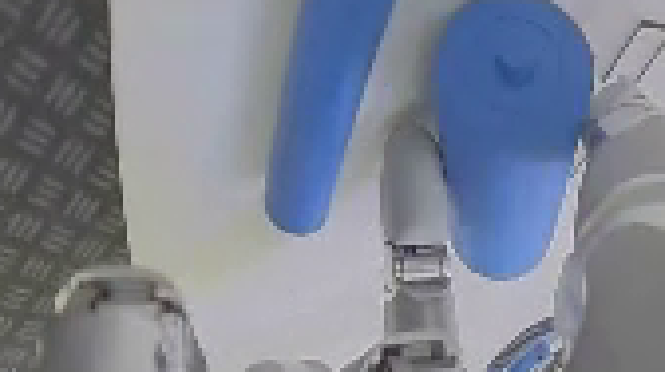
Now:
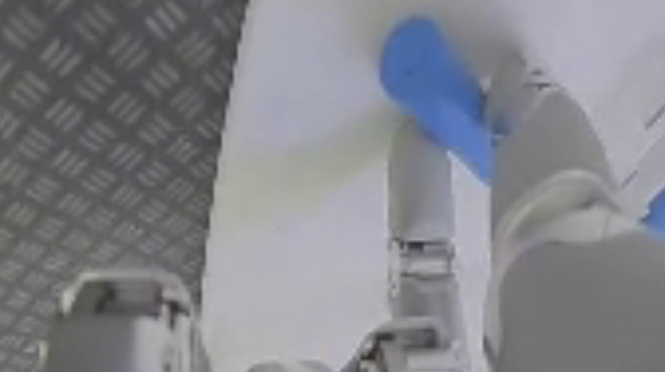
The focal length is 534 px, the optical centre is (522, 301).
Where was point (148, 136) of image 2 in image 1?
[100, 181]
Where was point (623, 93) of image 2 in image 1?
hidden
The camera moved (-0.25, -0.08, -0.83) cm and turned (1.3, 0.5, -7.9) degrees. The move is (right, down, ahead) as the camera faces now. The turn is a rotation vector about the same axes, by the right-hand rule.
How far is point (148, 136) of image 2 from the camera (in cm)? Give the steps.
In image 1: (100, 181)
Lens distortion: too large to triangulate
Depth by eye ≈ 9.1 cm
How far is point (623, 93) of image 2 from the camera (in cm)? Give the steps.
In image 1: hidden, so can't triangulate
Depth by eye ≈ 15.7 cm
